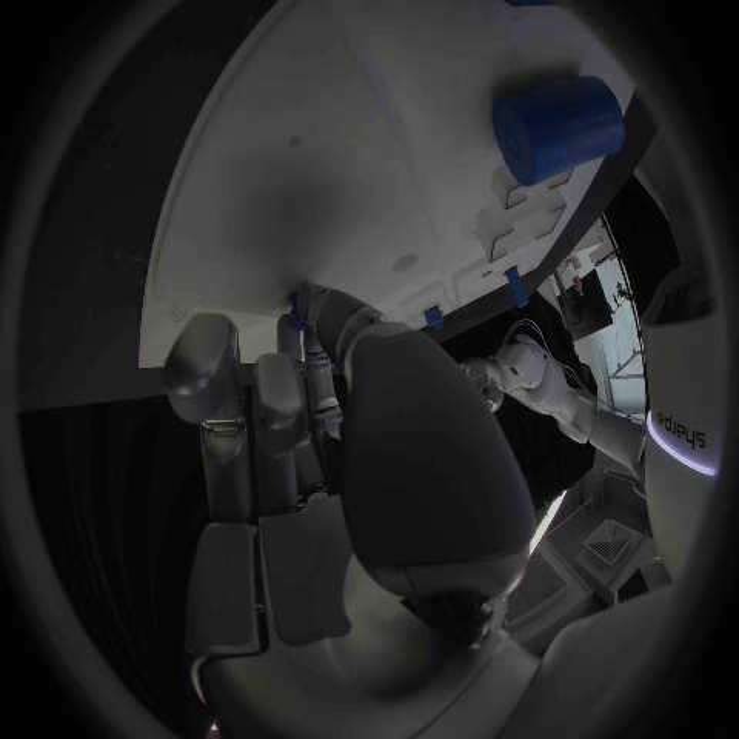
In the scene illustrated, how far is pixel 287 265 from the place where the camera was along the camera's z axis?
10.6cm

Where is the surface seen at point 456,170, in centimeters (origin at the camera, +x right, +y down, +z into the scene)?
(4.9, -8.4, 8.4)

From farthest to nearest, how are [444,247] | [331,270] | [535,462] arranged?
[535,462], [444,247], [331,270]

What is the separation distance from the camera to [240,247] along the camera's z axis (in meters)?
0.081

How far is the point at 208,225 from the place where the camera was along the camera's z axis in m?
0.063

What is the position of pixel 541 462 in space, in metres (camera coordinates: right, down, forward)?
(1.101, 0.469, 0.956)

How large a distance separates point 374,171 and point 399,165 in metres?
0.012

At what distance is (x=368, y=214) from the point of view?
9.5cm

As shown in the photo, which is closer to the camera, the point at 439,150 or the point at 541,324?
the point at 439,150

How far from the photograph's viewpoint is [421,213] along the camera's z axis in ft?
0.346

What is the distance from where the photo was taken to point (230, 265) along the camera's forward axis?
8.7 centimetres

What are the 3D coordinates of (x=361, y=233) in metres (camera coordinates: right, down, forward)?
(-0.002, -0.060, 0.105)

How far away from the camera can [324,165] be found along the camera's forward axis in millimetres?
64

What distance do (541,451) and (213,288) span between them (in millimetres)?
1530

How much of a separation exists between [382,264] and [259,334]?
0.121 meters

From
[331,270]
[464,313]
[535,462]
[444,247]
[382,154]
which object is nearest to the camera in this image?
[382,154]

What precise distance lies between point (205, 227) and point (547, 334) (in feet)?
5.198

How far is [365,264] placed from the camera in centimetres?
13.2

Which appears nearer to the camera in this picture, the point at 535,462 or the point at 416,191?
the point at 416,191

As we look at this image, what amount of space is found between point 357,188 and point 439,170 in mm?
44

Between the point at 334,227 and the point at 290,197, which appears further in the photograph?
the point at 334,227

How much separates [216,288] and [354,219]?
0.271ft

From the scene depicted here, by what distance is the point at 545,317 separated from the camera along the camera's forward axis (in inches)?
41.17
